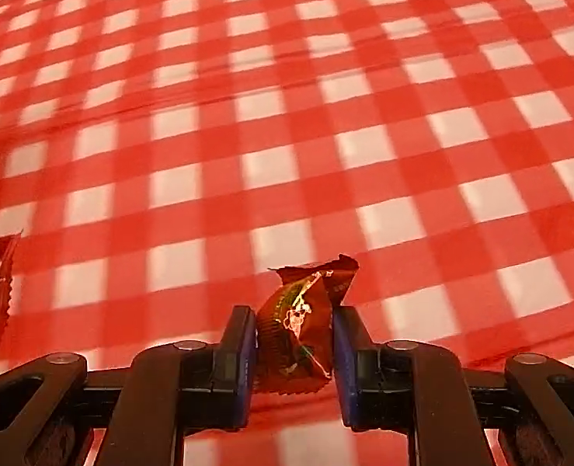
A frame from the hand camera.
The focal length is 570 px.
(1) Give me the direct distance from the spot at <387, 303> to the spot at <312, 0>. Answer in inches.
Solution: Around 10.9 inches.
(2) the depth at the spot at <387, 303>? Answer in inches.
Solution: Around 10.2 inches.
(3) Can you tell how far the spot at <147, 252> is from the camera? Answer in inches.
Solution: Around 11.8 inches.
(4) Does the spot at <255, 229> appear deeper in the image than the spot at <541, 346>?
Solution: Yes.
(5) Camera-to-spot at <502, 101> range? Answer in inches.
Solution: Around 12.8 inches.
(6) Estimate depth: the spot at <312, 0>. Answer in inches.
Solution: Around 17.1 inches.
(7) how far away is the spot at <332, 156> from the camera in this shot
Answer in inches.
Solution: Around 12.6 inches.
